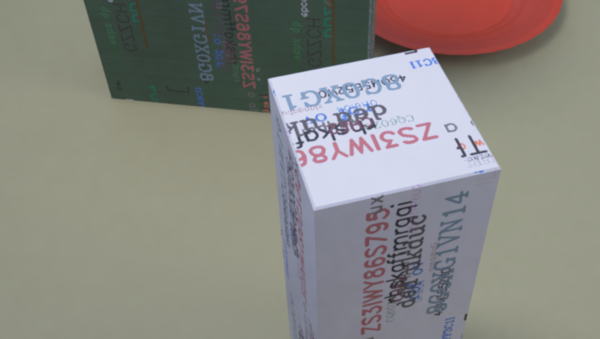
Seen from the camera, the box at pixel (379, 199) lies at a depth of 27.3 cm.
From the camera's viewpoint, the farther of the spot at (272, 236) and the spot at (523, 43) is the spot at (523, 43).
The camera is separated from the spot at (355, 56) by 53.6 cm.
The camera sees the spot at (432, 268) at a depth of 31.4 cm.
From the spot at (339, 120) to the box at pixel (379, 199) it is 4.0 cm.
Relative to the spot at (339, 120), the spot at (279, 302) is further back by 18.2 cm.
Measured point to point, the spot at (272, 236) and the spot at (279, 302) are 5.1 cm apart.
